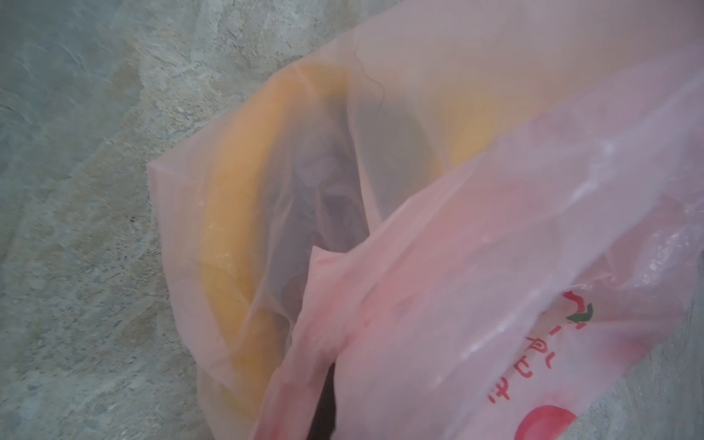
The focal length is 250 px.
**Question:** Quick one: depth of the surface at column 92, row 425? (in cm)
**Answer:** It's about 11.5cm away.

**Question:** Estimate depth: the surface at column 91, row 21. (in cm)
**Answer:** 13.4cm from the camera.

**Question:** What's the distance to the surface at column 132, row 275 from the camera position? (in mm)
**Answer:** Somewhere near 128mm.

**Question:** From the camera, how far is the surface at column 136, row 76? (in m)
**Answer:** It's about 0.139m away.

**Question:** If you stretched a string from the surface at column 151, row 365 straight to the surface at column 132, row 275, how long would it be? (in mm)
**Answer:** My estimate is 44mm.

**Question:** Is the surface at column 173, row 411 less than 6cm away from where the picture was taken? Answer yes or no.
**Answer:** no

